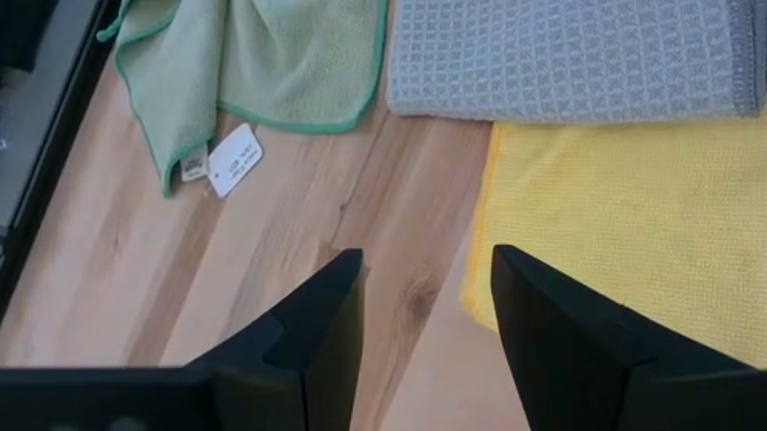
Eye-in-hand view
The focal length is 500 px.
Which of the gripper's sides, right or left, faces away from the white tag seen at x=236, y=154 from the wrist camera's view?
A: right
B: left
A
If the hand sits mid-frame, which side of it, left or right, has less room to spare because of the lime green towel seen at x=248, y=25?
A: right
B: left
B
